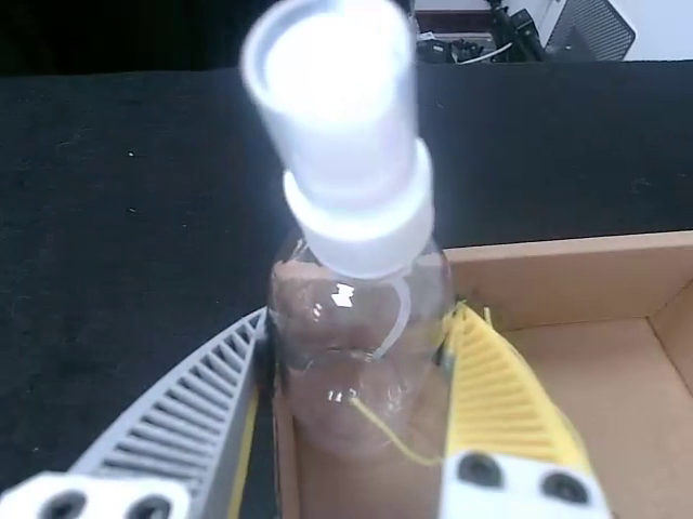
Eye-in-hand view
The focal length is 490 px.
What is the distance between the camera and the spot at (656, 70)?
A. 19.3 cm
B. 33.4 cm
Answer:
B
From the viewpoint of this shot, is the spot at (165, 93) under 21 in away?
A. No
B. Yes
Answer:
B
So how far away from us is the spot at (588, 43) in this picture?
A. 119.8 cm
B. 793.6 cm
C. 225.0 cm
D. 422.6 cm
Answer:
A
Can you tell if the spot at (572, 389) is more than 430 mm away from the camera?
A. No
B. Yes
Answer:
A
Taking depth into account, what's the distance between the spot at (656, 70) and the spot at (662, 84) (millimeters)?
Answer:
17 mm
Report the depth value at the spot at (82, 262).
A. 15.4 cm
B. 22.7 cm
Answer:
B
